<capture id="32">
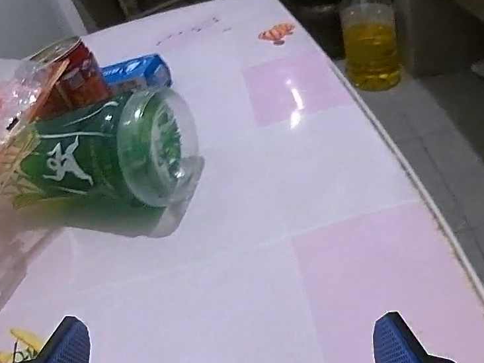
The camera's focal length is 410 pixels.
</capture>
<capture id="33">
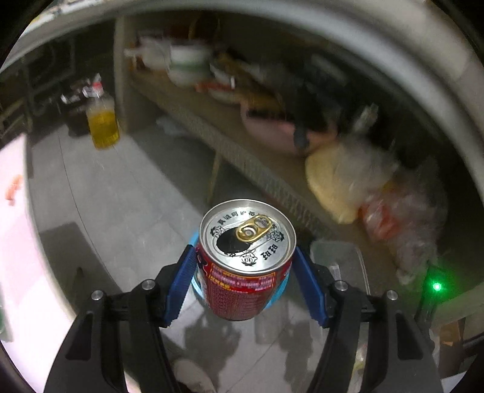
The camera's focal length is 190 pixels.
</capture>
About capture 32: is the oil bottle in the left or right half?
Right
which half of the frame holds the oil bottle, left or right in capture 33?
Left
